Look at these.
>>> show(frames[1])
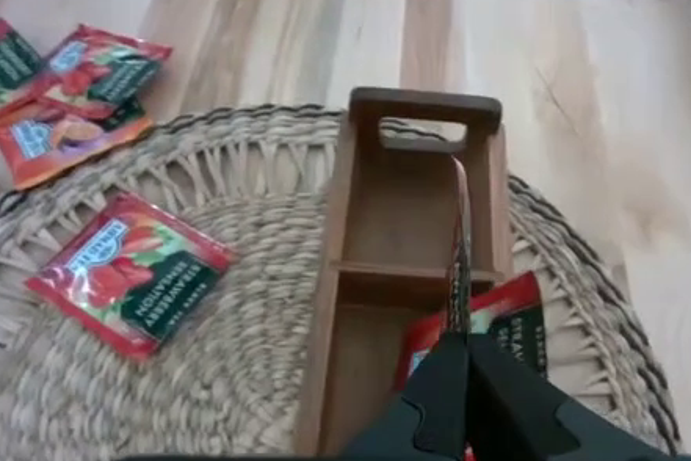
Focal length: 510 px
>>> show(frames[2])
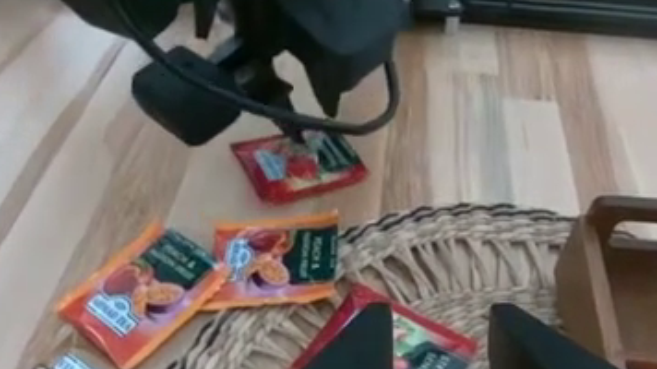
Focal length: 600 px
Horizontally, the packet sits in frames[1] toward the left.
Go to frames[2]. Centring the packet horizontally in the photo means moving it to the right.
